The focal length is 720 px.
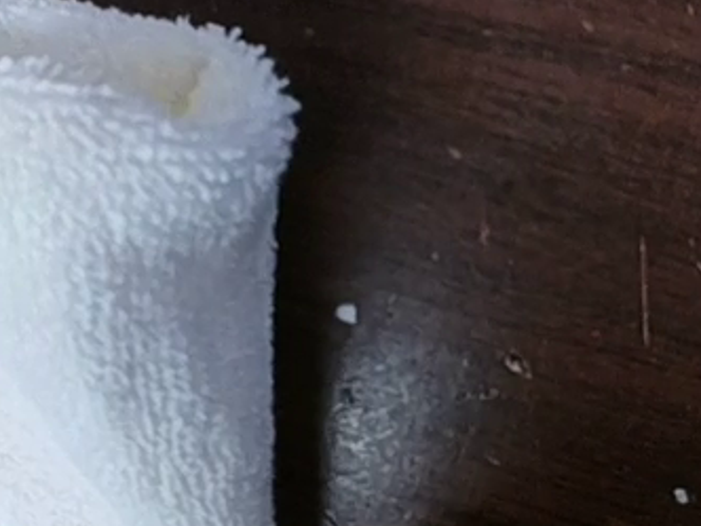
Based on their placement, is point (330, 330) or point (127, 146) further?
point (330, 330)

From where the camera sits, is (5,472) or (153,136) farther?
(5,472)

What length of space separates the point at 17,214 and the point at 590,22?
0.069 metres

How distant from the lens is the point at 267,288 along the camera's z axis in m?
0.087

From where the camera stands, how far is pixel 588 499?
0.086 meters

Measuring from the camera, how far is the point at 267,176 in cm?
7.7

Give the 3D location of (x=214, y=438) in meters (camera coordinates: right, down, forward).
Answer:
(-0.016, 0.021, 0.082)

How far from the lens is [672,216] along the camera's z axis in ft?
0.253

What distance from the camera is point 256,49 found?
8.7 centimetres

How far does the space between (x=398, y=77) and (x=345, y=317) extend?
0.031 meters

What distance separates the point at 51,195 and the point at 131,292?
0.014m

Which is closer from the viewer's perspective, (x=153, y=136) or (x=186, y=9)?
(x=153, y=136)

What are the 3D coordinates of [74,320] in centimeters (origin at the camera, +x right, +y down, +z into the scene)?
(-3.1, 0.6, 7.6)

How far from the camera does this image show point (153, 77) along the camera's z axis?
8.0cm

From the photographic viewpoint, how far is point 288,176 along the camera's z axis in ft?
0.303

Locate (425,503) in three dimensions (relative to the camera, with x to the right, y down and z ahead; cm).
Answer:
(1.0, 3.3, 9.3)

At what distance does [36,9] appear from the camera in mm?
96

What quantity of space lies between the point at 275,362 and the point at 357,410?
0.013 m

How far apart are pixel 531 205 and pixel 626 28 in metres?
0.024

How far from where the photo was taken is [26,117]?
2.91 inches
